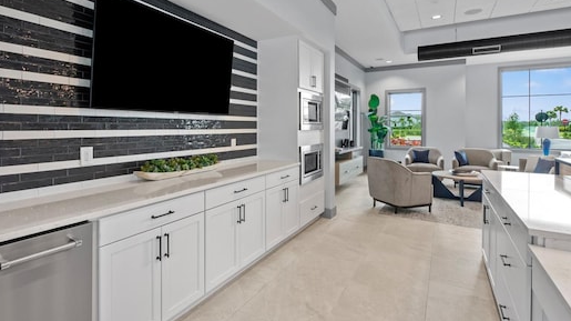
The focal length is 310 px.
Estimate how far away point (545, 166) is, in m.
4.410
